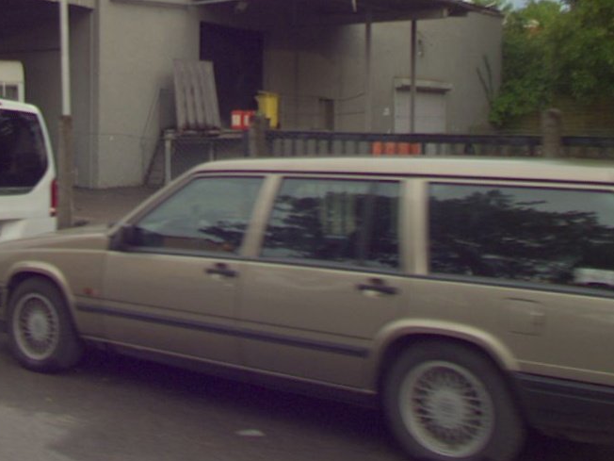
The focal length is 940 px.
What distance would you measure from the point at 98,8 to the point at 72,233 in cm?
1418

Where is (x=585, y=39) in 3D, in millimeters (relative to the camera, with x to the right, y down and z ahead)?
(9717, -6696, 35090)

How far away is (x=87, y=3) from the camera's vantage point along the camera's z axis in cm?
1924

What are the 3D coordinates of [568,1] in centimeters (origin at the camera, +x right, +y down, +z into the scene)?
(1020, -887, 3878)

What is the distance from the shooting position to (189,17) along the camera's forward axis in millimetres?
22040

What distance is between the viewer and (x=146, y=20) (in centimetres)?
2072

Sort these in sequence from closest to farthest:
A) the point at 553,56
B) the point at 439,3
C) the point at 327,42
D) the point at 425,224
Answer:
the point at 425,224
the point at 439,3
the point at 327,42
the point at 553,56

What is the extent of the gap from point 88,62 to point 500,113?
2208cm

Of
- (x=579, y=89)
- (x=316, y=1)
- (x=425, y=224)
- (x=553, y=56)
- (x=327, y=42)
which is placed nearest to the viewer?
(x=425, y=224)

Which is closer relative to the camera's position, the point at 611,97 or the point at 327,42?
the point at 327,42

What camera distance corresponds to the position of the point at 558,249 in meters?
4.34

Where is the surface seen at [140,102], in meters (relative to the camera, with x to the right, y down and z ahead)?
(-3.71, -2.77, 20.72)

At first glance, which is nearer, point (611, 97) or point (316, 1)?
point (316, 1)

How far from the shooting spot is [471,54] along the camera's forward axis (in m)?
36.2

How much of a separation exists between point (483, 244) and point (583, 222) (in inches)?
16.5

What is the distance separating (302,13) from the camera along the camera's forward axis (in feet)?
86.0

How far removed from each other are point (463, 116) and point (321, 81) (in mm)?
10141

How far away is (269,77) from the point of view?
25195 millimetres

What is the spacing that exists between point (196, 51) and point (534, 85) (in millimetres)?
19899

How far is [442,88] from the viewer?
3342 cm

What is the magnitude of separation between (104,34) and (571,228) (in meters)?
16.6

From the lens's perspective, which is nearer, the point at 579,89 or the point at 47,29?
the point at 47,29

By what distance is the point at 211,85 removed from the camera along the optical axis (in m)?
21.8
